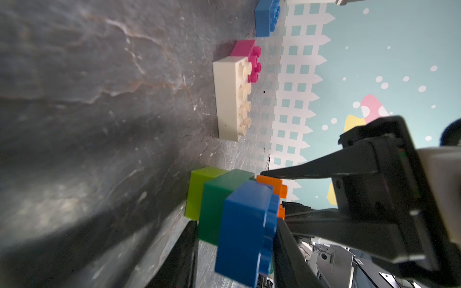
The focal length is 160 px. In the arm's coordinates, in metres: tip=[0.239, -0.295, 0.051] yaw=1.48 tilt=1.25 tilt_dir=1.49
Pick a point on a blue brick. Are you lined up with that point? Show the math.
Blue brick: at (252, 204)
Where the gripper would land, going straight down: (215, 225)
Gap right in the image ≈ 0.003 m
Gap up in the image ≈ 0.019 m
Image right, in the arm's axes = (cos(yaw), sin(yaw)) = (cos(1.48), sin(1.48)) = (0.091, 0.996)
Image up, in the arm's axes = (-sin(yaw), cos(yaw)) = (-0.996, 0.091)
Move = gap right × image right + gap up × image up = 0.003 × (0.091, 0.996) + 0.019 × (-0.996, 0.091) = (-0.019, 0.005) m
Target = tip + move = (0.239, -0.295) + (-0.019, 0.005) = (0.220, -0.290) m
Distance to move = √((-0.019)² + 0.005²) = 0.01965 m
Lined up (within 0.02 m)? 0.01965 < 0.02, so yes
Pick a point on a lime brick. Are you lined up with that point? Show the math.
Lime brick: at (205, 174)
Where the gripper would land, going straight down: (215, 225)
Gap right in the image ≈ 0.022 m (measured in the arm's xy plane; from this camera angle, the point appears left of the landing spot)
Gap up in the image ≈ 0.016 m
Image right, in the arm's axes = (cos(yaw), sin(yaw)) = (cos(1.48), sin(1.48)) = (0.091, 0.996)
Image up, in the arm's axes = (-sin(yaw), cos(yaw)) = (-0.996, 0.091)
Move = gap right × image right + gap up × image up = 0.022 × (0.091, 0.996) + 0.016 × (-0.996, 0.091) = (-0.014, 0.023) m
Target = tip + move = (0.239, -0.295) + (-0.014, 0.023) = (0.225, -0.272) m
Distance to move = √((-0.014)² + 0.023²) = 0.027 m
Lined up (within 0.02 m)? 0.027 ≥ 0.02, so no
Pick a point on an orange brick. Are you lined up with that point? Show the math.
Orange brick: at (281, 189)
Where the gripper would land, going straight down: (215, 225)
Gap right in the image ≈ 0.052 m
Gap up in the image ≈ -0.008 m (measured in the arm's xy plane; from this camera angle, the point appears above the landing spot)
Image right, in the arm's axes = (cos(yaw), sin(yaw)) = (cos(1.48), sin(1.48)) = (0.091, 0.996)
Image up, in the arm's axes = (-sin(yaw), cos(yaw)) = (-0.996, 0.091)
Move = gap right × image right + gap up × image up = 0.052 × (0.091, 0.996) + (-0.008) × (-0.996, 0.091) = (0.013, 0.051) m
Target = tip + move = (0.239, -0.295) + (0.013, 0.051) = (0.252, -0.244) m
Distance to move = √(0.013² + 0.051²) = 0.053 m
Lined up (within 0.02 m)? 0.053 ≥ 0.02, so no
